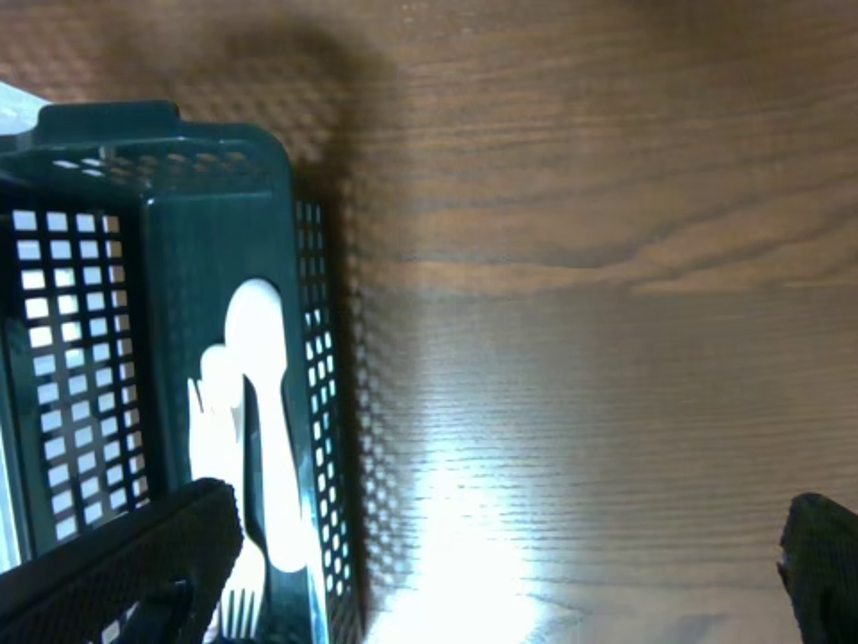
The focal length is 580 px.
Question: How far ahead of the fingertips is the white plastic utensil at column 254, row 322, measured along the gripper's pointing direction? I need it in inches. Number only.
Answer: 7.8

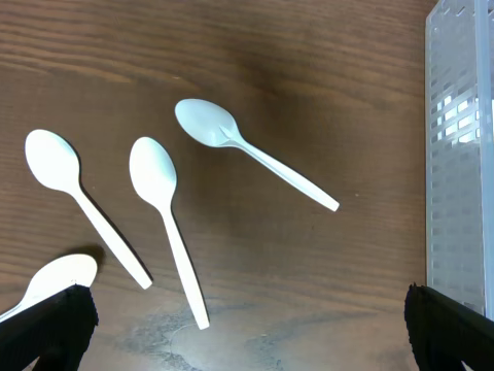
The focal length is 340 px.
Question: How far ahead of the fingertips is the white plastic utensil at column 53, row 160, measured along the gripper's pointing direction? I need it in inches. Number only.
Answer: 7.6

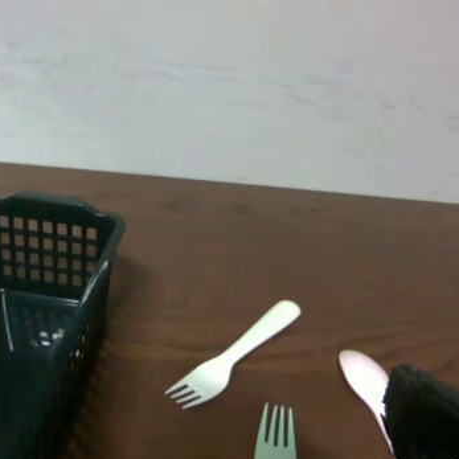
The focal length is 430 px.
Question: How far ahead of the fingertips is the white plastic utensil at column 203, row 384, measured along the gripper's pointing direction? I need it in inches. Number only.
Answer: 6.4

